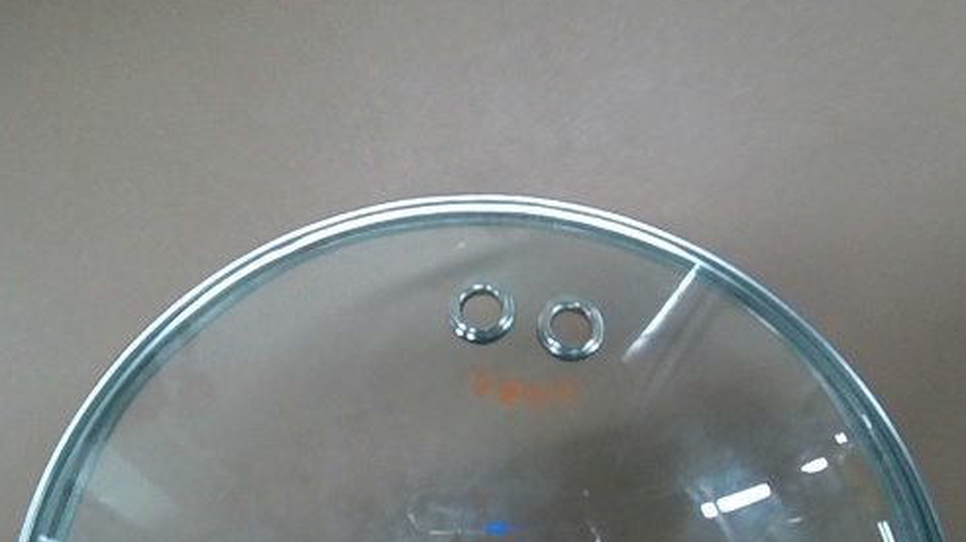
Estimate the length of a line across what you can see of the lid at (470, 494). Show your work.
Physical size ~ 23.3 cm
Opposite edges: (49, 464), (936, 528)
Size in pixels = sqrt((936 - 49)**2 + (528 - 464)**2) = 889 px
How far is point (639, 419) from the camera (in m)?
0.27
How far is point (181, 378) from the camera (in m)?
0.22
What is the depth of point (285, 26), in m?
0.31
